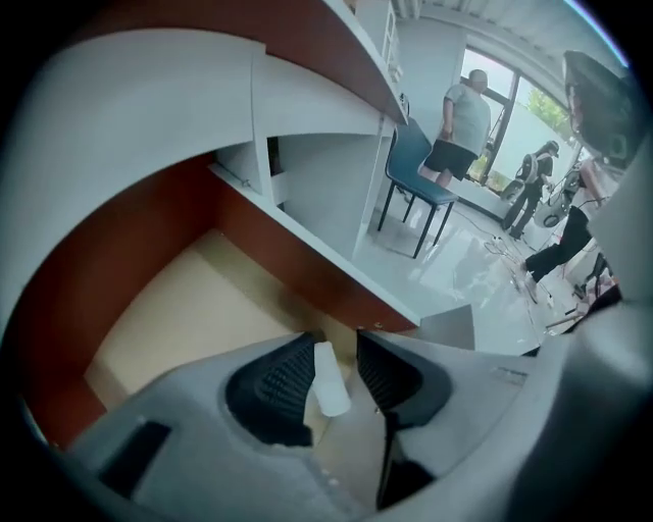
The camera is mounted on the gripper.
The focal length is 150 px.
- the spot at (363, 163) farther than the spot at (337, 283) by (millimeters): 374
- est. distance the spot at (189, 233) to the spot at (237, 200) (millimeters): 91
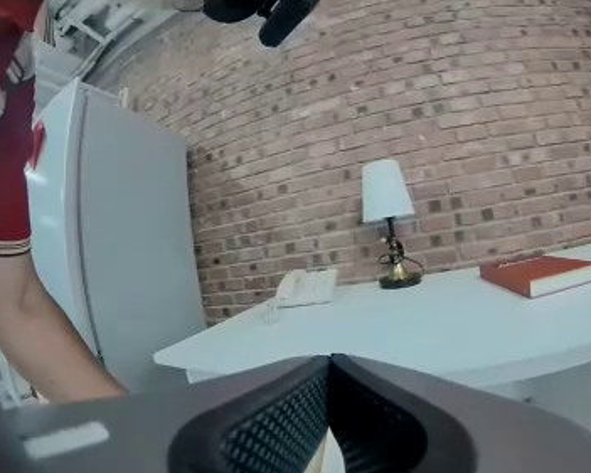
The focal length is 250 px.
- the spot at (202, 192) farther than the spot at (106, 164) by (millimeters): 439
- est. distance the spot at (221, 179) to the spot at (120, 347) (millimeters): 769
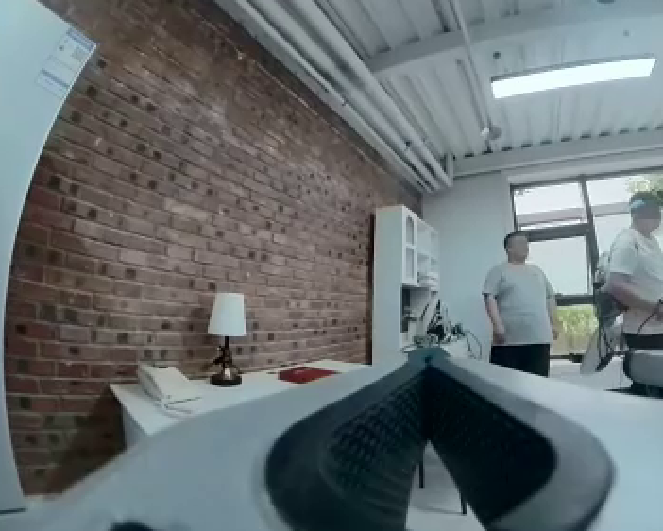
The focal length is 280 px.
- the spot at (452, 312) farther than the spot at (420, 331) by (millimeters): 641
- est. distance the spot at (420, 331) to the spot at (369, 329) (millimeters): 446
